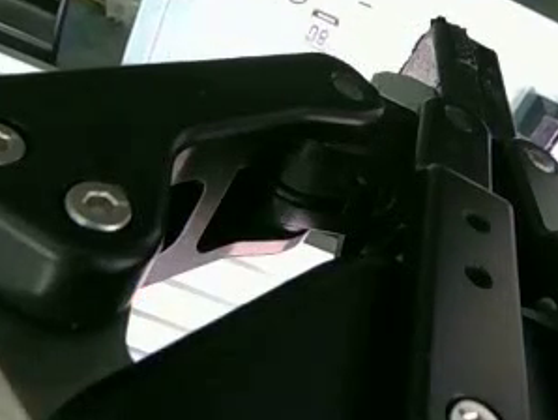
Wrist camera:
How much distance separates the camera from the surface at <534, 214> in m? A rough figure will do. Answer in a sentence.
The camera depth at the surface at <534, 214> is 0.10m.
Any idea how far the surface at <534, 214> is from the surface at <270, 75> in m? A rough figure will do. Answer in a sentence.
The straight-line distance between the surface at <534, 214> and the surface at <270, 75> is 0.04m.
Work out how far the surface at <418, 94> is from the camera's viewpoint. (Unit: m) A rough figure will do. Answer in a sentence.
The distance between the lens and the surface at <418, 94> is 0.13m.
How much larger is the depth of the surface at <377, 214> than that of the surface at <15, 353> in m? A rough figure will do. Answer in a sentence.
From the camera, the surface at <377, 214> is more distant than the surface at <15, 353> by 0.03m.
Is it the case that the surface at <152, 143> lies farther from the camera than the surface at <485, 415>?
Yes
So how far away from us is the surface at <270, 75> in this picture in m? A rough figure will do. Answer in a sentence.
The surface at <270, 75> has a depth from the camera of 0.11m.
